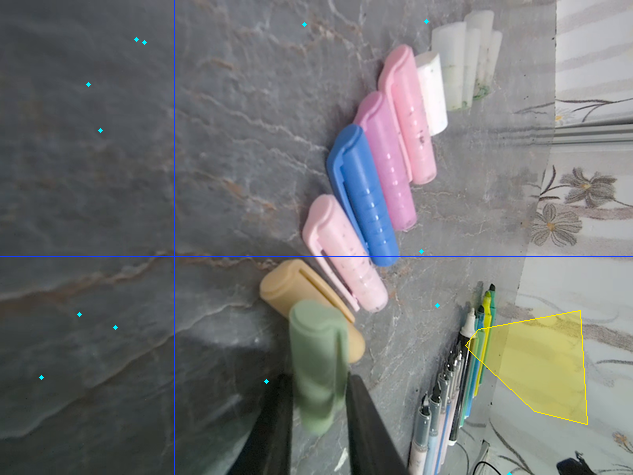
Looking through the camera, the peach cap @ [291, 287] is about 8.1cm away.
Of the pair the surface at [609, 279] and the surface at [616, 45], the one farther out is the surface at [609, 279].
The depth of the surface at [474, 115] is 19.7cm.
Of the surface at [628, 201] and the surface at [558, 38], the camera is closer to the surface at [558, 38].
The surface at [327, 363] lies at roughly 8.2cm from the camera.
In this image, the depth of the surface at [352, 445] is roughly 7.0cm.
